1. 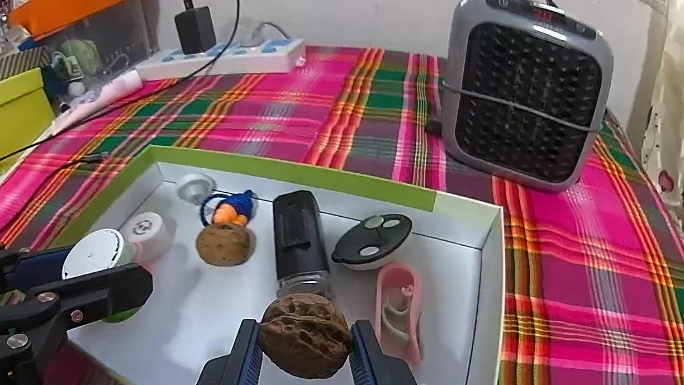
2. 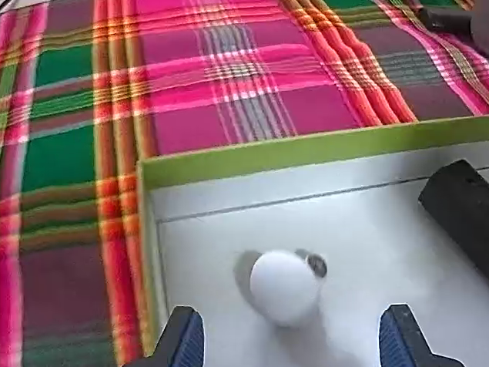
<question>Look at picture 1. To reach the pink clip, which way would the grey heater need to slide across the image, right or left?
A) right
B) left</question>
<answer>B)</answer>
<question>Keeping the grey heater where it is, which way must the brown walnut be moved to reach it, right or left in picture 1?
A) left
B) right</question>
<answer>B)</answer>
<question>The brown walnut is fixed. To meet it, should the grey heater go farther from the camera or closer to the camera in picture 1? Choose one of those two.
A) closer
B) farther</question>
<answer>A)</answer>
